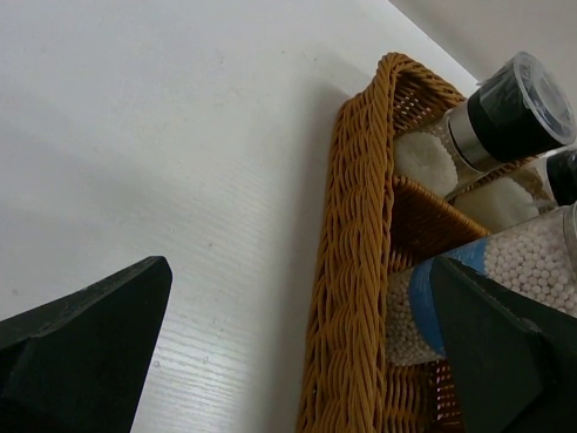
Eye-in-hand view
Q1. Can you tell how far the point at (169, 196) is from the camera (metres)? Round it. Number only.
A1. 0.25

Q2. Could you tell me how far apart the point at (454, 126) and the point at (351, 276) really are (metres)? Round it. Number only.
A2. 0.12

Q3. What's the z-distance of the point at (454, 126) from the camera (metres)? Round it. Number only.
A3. 0.29

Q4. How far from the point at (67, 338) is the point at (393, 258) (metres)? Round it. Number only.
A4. 0.27

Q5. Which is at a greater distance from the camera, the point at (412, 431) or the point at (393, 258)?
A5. point at (393, 258)

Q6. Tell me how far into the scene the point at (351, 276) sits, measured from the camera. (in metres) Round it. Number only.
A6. 0.25

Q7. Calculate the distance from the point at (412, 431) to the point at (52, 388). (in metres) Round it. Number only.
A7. 0.25

